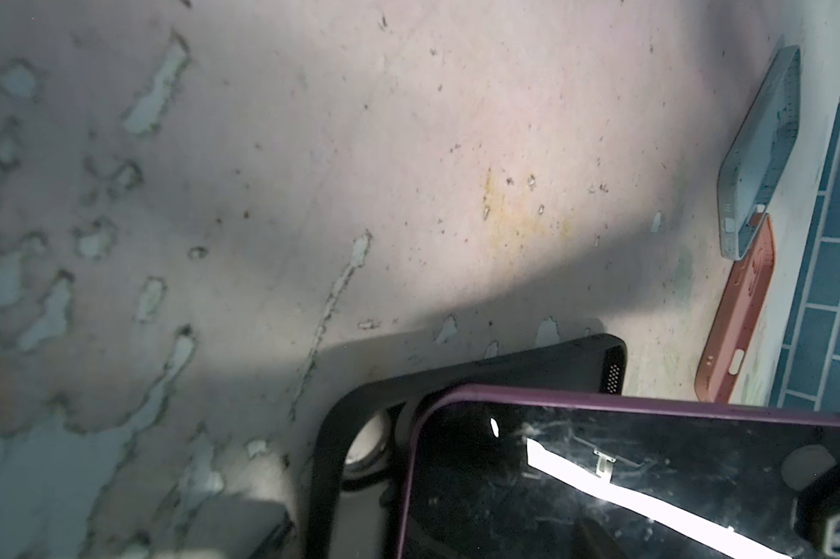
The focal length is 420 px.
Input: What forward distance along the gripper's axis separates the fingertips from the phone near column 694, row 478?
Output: Approximately 0.020 m.
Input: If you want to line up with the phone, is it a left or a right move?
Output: For the phone, it's right.
